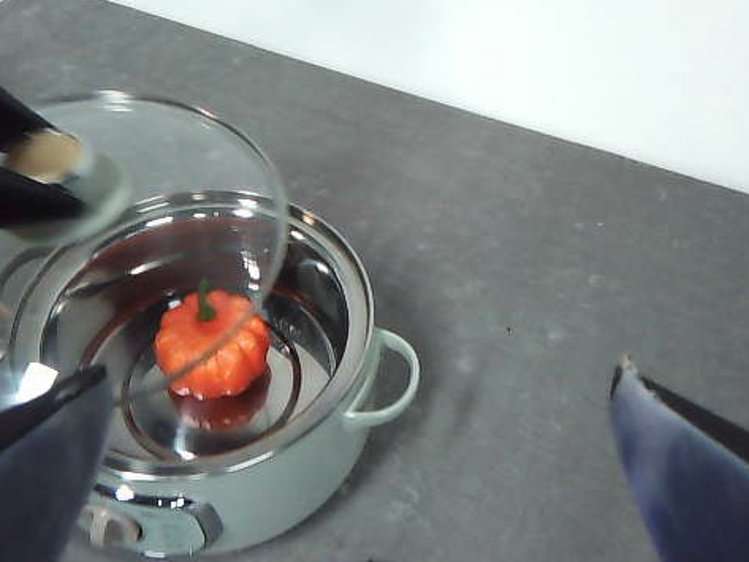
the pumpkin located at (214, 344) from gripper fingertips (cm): 36.7
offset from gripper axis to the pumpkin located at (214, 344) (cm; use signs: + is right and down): [-10.1, 16.5]
